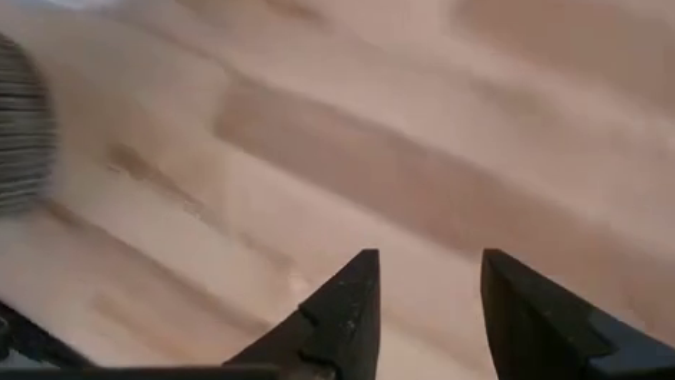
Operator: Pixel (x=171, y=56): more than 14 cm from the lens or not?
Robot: Yes
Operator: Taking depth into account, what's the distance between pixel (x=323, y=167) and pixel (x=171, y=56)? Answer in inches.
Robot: Close to 4 in.
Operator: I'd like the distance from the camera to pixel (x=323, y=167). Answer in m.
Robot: About 0.25 m from the camera.
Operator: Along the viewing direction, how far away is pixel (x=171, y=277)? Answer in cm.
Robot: 30 cm or so.
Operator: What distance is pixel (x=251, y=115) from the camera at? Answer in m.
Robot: Pixel (x=251, y=115) sits about 0.26 m away.
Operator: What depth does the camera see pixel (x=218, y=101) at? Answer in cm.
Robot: The depth is 27 cm.
